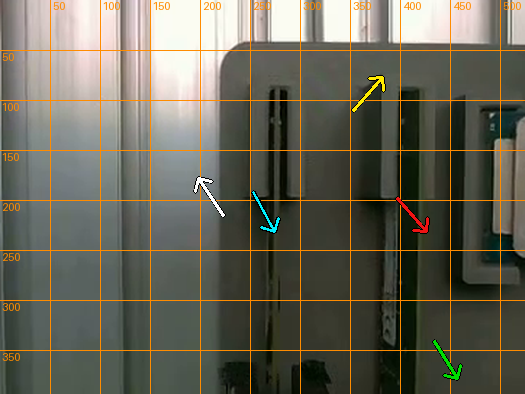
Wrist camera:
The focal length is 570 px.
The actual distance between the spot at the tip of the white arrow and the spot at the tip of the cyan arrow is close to 1.7 in.
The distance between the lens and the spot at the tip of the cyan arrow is 6.1 in.
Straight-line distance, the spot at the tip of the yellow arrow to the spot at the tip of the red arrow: 2.1 in.
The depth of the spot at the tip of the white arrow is 7.3 in.
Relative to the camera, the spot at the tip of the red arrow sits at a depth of 7.2 in.
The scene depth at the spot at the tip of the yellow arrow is 6.4 in.
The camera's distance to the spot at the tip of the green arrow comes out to 7.3 in.
